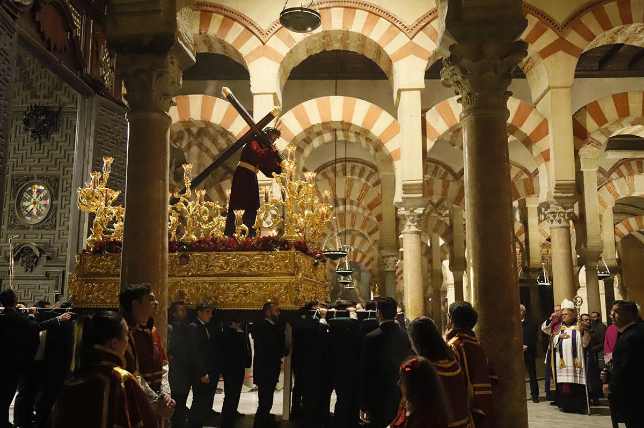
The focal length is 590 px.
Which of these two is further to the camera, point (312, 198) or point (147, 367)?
point (312, 198)

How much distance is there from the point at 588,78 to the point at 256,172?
978 centimetres

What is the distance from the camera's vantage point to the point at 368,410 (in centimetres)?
356

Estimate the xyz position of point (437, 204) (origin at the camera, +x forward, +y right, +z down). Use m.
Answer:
(16.09, 3.16, -0.26)

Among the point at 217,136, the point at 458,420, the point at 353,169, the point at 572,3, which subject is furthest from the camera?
the point at 353,169

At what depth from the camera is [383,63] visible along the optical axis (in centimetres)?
1012

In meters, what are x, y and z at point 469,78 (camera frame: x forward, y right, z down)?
(4.52, 1.13, -1.04)

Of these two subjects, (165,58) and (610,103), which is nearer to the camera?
(165,58)

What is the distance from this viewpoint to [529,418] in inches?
240

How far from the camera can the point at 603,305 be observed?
21234mm

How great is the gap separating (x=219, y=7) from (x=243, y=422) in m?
7.05

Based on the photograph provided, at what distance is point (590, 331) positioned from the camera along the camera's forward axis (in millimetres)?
7027

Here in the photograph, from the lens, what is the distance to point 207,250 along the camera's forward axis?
569 centimetres

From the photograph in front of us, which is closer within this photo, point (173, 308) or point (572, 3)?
point (173, 308)

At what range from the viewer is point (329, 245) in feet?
68.6

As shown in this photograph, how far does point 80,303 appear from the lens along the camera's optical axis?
18.5ft

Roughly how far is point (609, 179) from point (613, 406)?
39.7 ft

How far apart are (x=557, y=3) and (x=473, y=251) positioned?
23.2 ft

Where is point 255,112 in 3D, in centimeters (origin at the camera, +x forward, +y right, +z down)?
(928, -106, -160)

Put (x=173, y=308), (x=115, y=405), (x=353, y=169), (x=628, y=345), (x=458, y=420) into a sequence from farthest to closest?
1. (x=353, y=169)
2. (x=173, y=308)
3. (x=628, y=345)
4. (x=458, y=420)
5. (x=115, y=405)

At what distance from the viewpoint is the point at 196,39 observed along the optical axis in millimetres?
9906

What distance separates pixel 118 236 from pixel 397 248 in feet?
26.5

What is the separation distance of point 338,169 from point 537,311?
6504 mm
